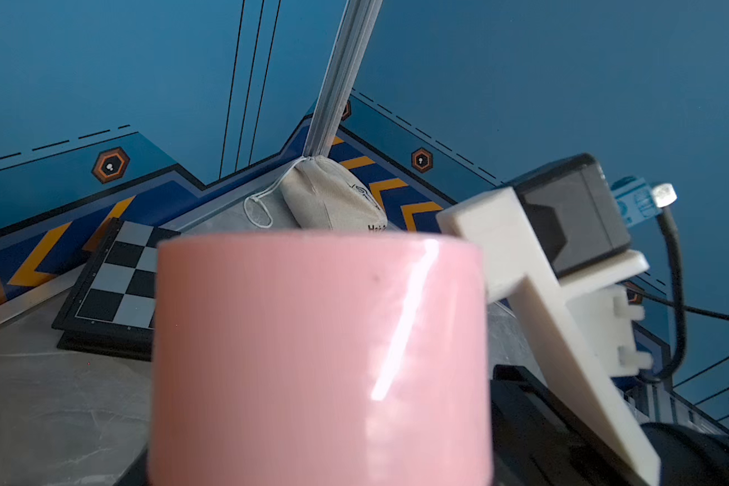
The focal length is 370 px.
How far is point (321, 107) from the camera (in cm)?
77.2
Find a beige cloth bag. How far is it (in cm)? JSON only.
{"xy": [329, 201], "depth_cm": 61.3}
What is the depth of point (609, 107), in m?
0.539
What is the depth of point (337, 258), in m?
0.058
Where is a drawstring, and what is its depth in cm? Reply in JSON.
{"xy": [251, 199], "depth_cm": 65.1}
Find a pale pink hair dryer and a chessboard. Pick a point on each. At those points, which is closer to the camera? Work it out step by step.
Pale pink hair dryer: at (322, 432), depth ≈ 5.7 cm
Chessboard: at (103, 319), depth ≈ 39.3 cm
Depths: 5.7 < 39.3
Answer: pale pink hair dryer
